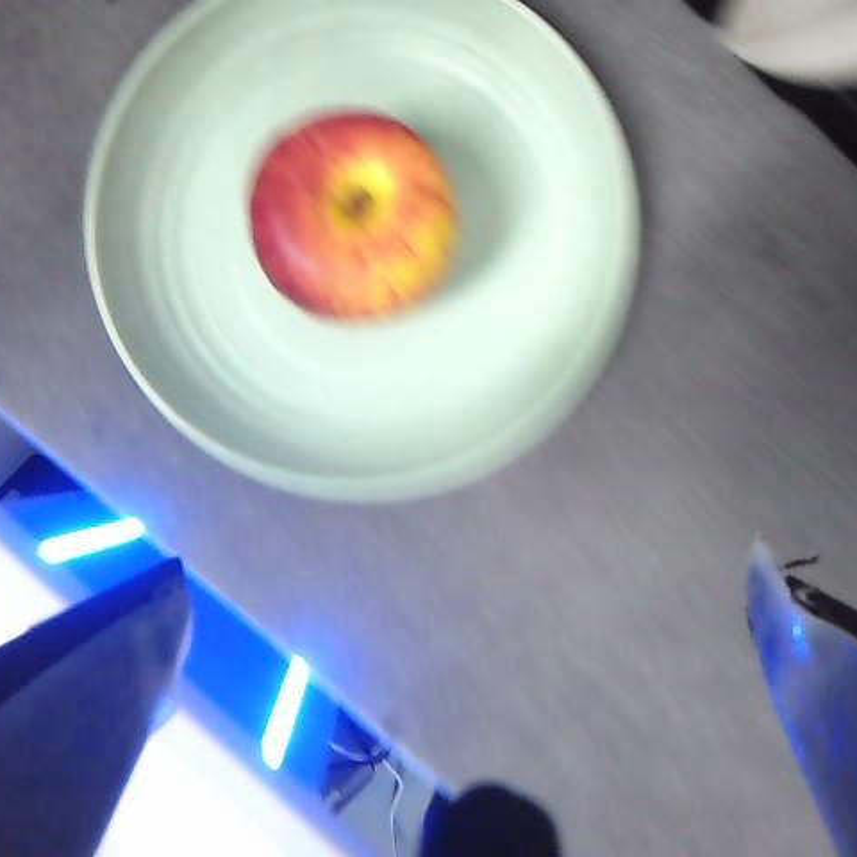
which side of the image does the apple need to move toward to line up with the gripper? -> Right.
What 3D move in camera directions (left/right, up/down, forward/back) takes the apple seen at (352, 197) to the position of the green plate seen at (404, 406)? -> Right: 1.0 centimeters; down: 6.4 centimeters; forward: 6.8 centimeters.
